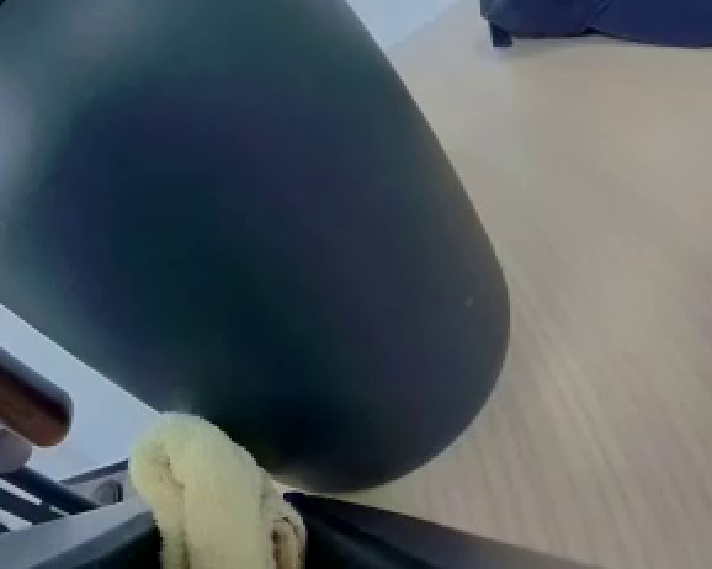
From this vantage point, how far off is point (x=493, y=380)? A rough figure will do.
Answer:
About 12 centimetres.
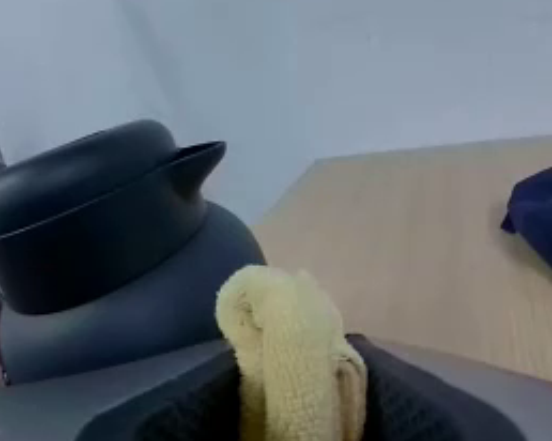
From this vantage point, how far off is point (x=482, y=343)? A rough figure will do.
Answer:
About 23 centimetres.
